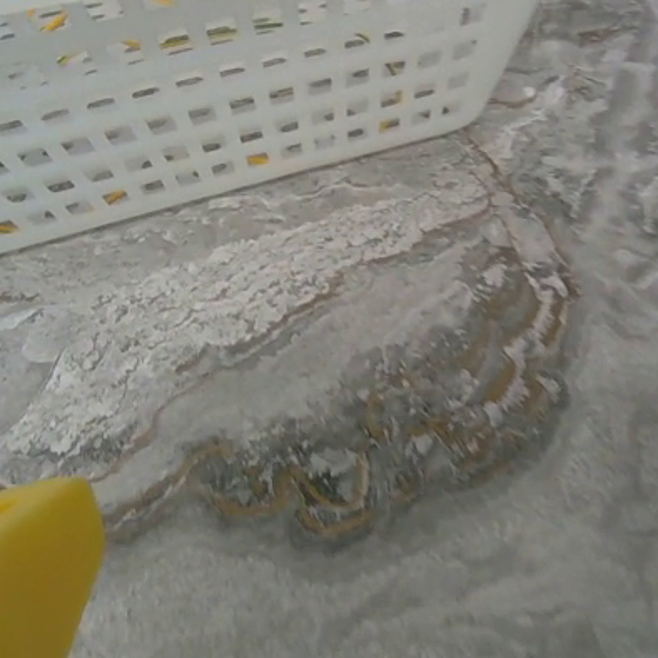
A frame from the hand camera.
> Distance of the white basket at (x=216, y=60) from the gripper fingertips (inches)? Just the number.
4.3
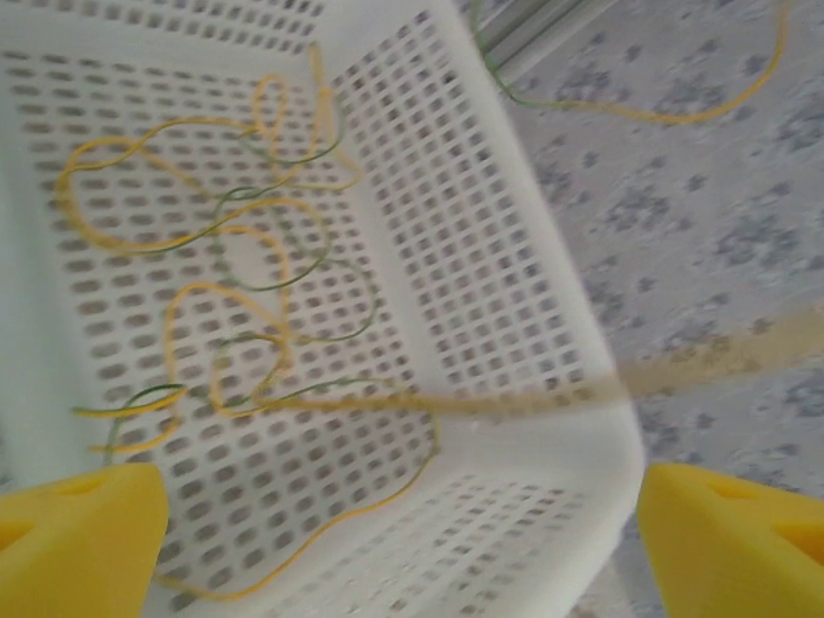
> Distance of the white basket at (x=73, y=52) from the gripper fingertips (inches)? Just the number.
10.8
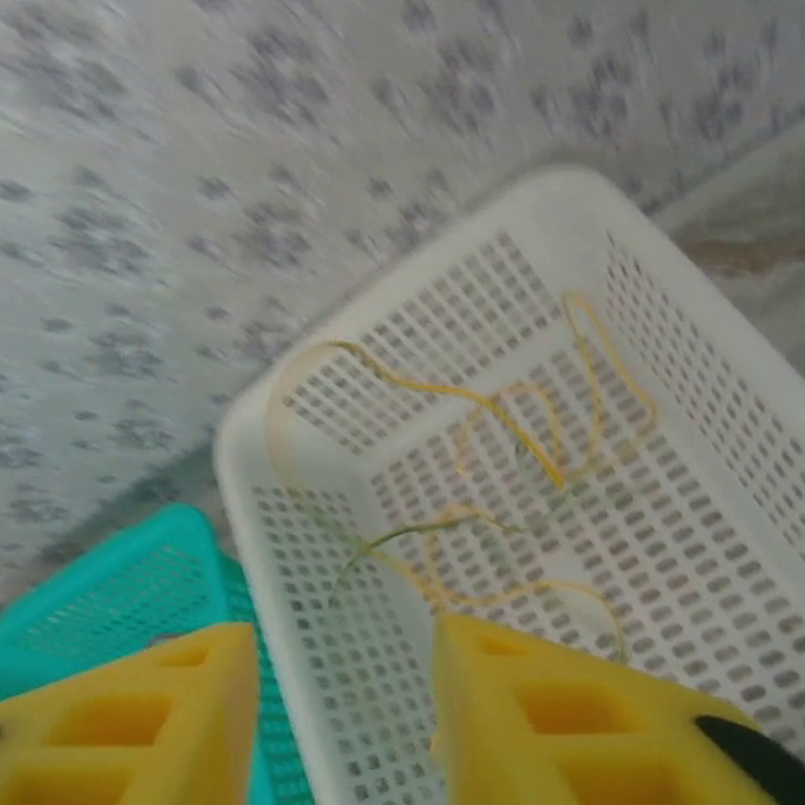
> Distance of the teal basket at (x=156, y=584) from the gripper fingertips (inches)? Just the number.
15.8
